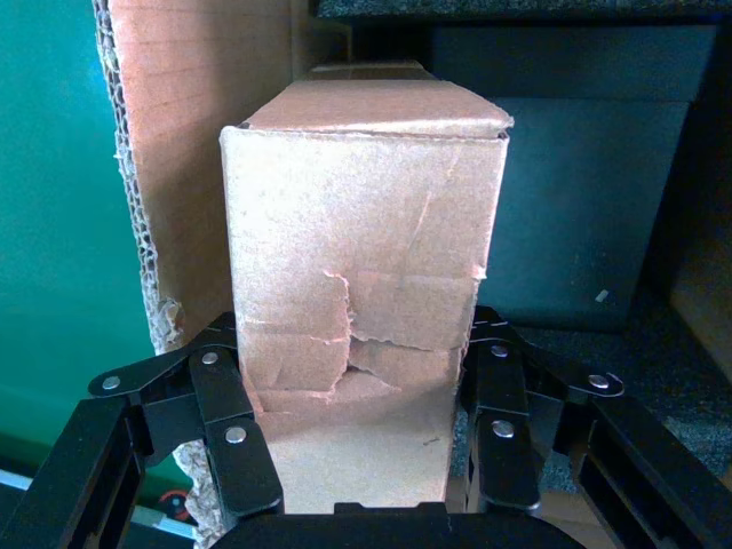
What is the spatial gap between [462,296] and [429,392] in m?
0.029

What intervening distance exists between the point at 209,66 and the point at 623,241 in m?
0.325

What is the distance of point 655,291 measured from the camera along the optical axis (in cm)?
44.9

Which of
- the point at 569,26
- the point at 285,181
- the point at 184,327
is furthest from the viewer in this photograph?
the point at 569,26

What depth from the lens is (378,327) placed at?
12.0 centimetres

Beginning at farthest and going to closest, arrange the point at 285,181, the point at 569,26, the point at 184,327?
the point at 569,26 → the point at 184,327 → the point at 285,181

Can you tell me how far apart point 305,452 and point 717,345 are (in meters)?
0.351

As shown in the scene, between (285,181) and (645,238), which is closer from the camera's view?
(285,181)

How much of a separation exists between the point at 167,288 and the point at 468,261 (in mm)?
91

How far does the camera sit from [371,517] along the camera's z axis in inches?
2.93

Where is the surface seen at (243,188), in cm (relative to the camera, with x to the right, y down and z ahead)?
(-2.6, -1.8, 10.5)

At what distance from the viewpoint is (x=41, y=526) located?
2.89 inches

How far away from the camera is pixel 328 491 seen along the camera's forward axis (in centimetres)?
14.4

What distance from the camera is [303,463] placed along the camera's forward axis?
0.139m

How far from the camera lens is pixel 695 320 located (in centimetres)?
39.7

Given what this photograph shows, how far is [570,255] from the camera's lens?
387mm

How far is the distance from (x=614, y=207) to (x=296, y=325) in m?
0.321

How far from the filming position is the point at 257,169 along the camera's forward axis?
103mm

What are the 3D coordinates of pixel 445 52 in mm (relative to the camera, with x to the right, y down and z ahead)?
(50, -141, 322)

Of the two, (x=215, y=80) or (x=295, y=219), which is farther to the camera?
(x=215, y=80)

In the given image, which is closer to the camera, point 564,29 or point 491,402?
point 491,402

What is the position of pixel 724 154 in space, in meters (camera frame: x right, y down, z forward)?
(0.248, -0.083, 0.367)

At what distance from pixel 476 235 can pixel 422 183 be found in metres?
0.017
